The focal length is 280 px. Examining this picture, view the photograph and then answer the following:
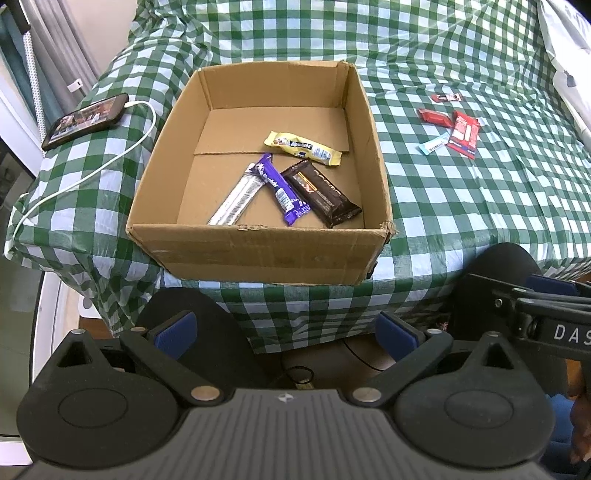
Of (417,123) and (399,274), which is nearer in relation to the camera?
(399,274)

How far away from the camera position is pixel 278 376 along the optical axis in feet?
2.25

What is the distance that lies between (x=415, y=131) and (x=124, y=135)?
1.741 feet

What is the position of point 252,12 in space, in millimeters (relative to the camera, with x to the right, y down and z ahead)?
(-92, -604, 512)

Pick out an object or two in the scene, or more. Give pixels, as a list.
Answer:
- white cable (92, 173)

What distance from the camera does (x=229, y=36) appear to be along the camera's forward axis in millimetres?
558

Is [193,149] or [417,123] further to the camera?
[417,123]

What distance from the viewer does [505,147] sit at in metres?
0.45

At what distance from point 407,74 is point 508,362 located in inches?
29.76

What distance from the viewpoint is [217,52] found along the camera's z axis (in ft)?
1.84

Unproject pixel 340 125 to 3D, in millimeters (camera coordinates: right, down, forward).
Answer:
(95, -218, 455)

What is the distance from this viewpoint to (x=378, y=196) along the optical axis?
11.40 inches

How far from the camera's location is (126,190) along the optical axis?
0.31 m

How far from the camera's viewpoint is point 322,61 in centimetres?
39.7

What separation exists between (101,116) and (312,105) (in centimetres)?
37.7

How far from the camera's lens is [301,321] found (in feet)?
1.46

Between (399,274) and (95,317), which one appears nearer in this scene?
(399,274)

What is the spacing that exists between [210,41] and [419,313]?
788 millimetres
